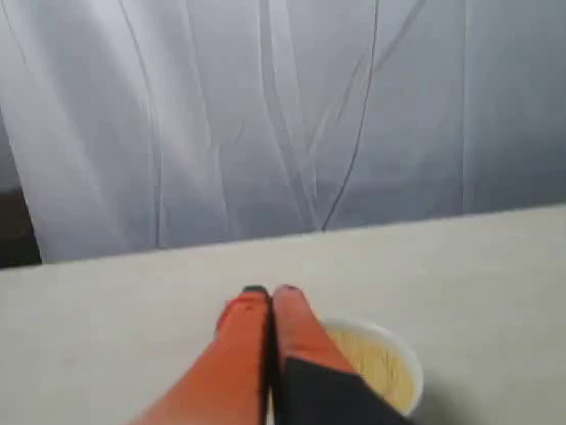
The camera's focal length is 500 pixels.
Identify the one closer to the camera: the bowl at [406, 359] or the spot at pixel [31, 96].
Answer: The bowl at [406, 359] is the nearer one.
Would the spot at pixel [329, 421] be more than 5 cm from the camera in this shot?
Answer: Yes
I'd like the distance from the camera to the spot at pixel [184, 190]. [centimetres]
Answer: The depth is 83.7 cm.
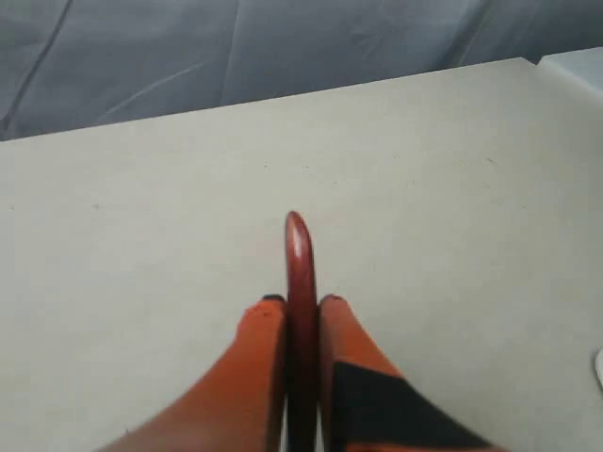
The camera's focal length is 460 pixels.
Identify the one closer to the camera: the handle at [300, 273] or the spot at pixel [469, 292].
Answer: The handle at [300, 273] is the nearer one.
Would the spot at pixel [529, 266] be more than 70 cm from the camera in this shot?
Answer: No
I'd like the distance from the camera to the spot at pixel [595, 404]. [centimetres]
Answer: The depth is 31.3 cm.
